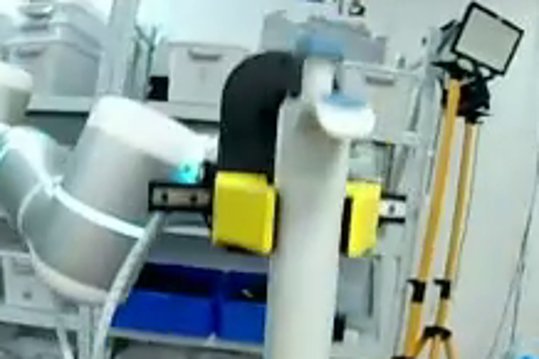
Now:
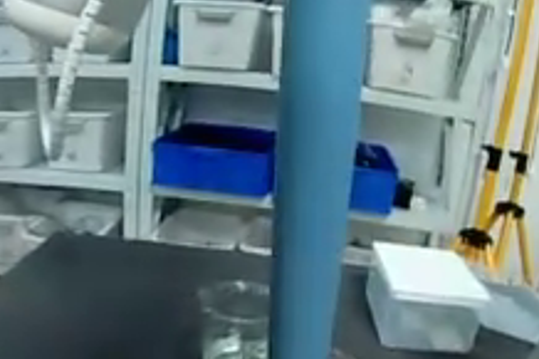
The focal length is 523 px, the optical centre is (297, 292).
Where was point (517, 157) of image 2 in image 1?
[442, 284]
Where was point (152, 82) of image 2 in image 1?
hidden
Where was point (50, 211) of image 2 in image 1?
[8, 346]
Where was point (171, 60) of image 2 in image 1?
hidden
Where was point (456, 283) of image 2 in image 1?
out of view
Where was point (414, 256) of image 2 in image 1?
out of view
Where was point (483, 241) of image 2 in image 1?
out of view
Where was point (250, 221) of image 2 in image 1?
out of view
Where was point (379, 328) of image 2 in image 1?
out of view
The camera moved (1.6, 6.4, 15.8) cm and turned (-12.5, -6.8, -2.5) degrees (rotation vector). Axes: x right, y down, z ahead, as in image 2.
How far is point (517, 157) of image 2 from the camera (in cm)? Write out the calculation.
Match in image 1: (442, 284)
Lens distortion: too large to triangulate
Depth: about 180.1 cm
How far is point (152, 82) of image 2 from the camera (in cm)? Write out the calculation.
Match in image 1: hidden, so can't triangulate
Depth: about 166.3 cm
